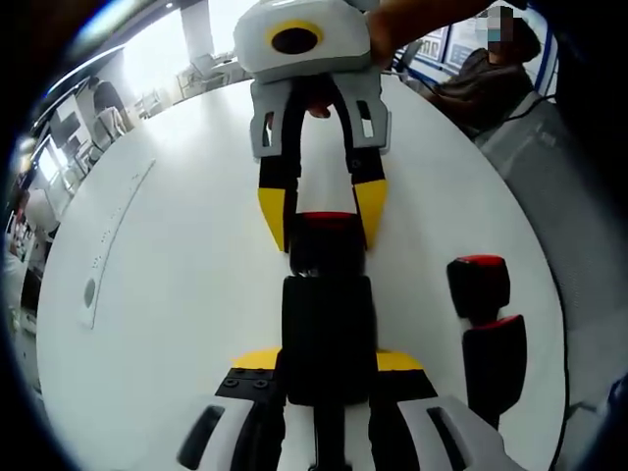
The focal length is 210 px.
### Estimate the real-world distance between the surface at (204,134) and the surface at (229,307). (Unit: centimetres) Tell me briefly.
Taking depth into account, the surface at (204,134) and the surface at (229,307) are 30.9 centimetres apart.

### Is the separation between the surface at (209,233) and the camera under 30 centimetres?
Yes.

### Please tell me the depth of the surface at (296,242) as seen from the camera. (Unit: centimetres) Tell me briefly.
The surface at (296,242) sits 13.8 centimetres from the camera.

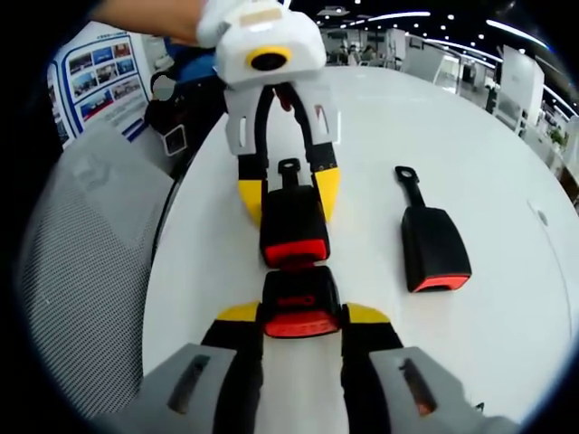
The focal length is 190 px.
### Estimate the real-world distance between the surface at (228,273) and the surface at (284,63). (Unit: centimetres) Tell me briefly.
Taking depth into account, the surface at (228,273) and the surface at (284,63) are 17.1 centimetres apart.

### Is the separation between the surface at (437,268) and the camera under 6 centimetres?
No.

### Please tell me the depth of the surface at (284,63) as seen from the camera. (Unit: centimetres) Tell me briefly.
The surface at (284,63) sits 9.3 centimetres from the camera.

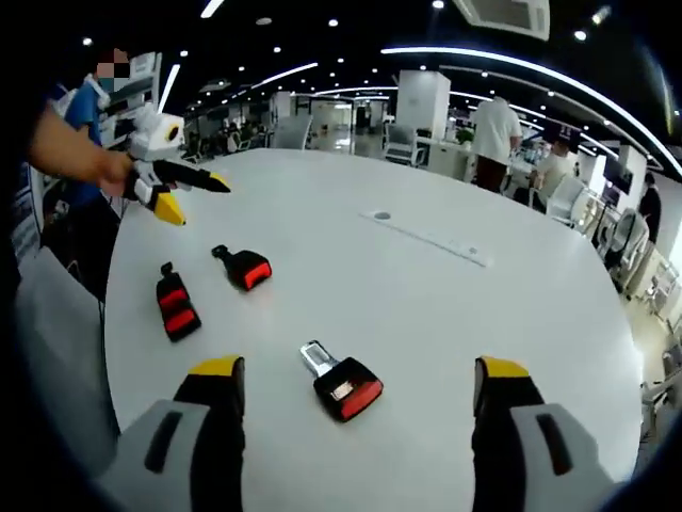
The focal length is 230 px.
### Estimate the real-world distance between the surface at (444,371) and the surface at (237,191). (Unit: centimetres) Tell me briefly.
Taking depth into account, the surface at (444,371) and the surface at (237,191) are 76.8 centimetres apart.

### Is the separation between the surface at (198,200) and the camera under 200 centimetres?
Yes.

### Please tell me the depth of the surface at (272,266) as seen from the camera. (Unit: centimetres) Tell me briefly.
The surface at (272,266) sits 34.8 centimetres from the camera.

